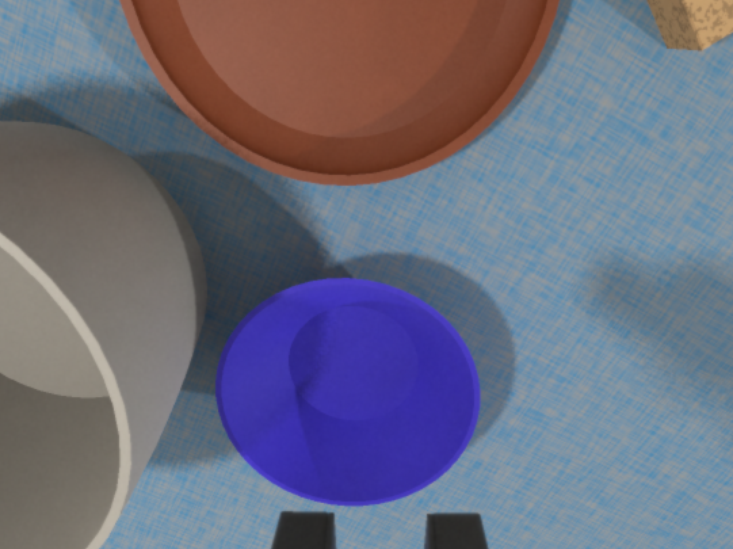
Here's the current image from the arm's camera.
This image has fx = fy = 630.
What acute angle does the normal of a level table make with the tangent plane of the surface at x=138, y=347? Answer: 3 degrees.
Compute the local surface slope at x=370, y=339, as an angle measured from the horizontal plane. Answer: 0 degrees.
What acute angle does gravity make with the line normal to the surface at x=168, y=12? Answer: 29 degrees.
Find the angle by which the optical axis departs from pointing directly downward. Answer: 21 degrees.
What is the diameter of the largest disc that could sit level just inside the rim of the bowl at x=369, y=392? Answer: 11.9 centimeters.
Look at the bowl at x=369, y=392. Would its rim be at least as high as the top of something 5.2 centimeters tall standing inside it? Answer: No.
